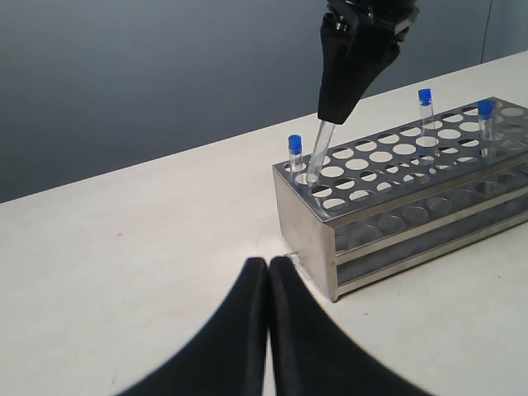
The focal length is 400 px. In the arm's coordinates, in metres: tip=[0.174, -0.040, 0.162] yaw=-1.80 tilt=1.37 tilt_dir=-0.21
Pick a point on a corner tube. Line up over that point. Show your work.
Corner tube: at (294, 159)
Spot straight below the gripper: below the picture
Error right in the picture ~ 0.017 m
Error up in the picture ~ 0.252 m
Picture right, in the arm's axes = (cos(yaw), sin(yaw)) = (cos(-1.80), sin(-1.80)) = (-0.227, -0.974)
Picture up, in the arm's axes = (-sin(yaw), cos(yaw)) = (0.974, -0.227)
Move = error right * picture right + error up * picture up = 0.017 * (-0.227, -0.974) + 0.252 * (0.974, -0.227) = (0.242, -0.074) m
Target = tip + move = (0.174, -0.040) + (0.242, -0.074) = (0.416, -0.114) m
Distance to move = sqrt(0.242**2 + (-0.074)**2) = 0.253 m
Lined up to begin with (within 0.02 m)? 0.253 >= 0.02, so no
